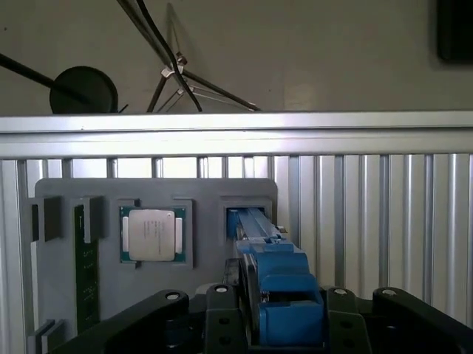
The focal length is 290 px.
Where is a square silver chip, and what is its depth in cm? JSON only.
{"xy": [151, 226], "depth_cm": 23.4}
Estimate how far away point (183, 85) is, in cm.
81.6
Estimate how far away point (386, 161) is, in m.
0.261
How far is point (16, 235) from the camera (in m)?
0.252
